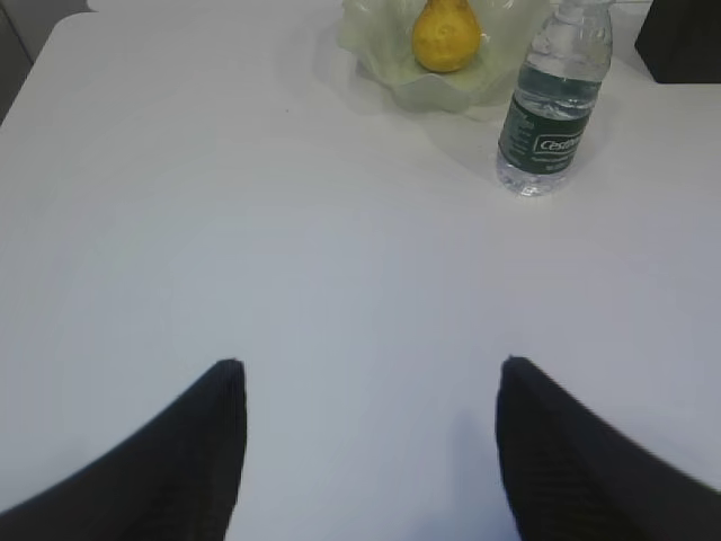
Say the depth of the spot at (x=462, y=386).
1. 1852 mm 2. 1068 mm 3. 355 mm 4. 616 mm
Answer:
3. 355 mm
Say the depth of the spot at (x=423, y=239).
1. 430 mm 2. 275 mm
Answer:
1. 430 mm
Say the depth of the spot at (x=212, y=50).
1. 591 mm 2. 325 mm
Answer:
1. 591 mm
